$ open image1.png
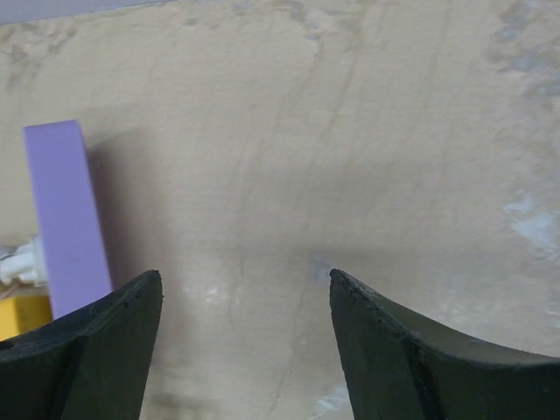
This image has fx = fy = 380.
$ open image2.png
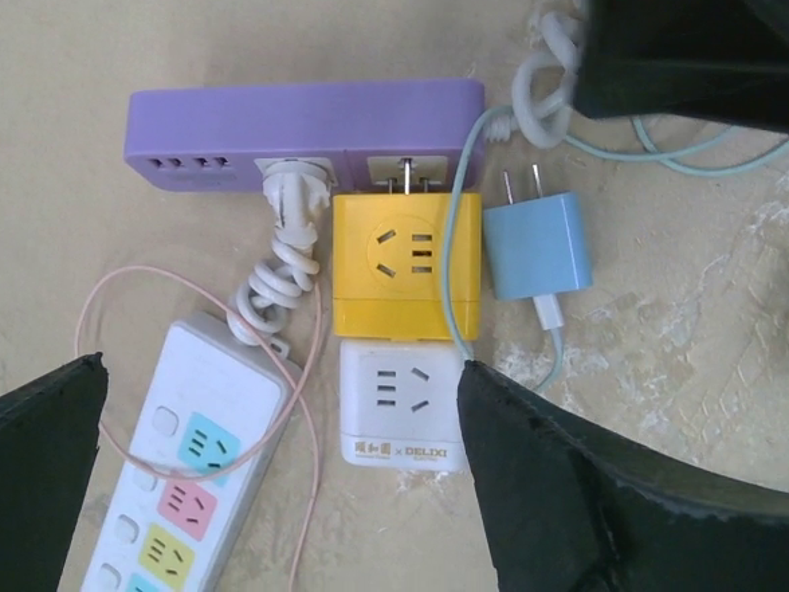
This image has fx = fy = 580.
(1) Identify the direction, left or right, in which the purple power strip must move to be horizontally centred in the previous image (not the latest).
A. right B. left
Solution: A. right
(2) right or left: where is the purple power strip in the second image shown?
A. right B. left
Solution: B. left
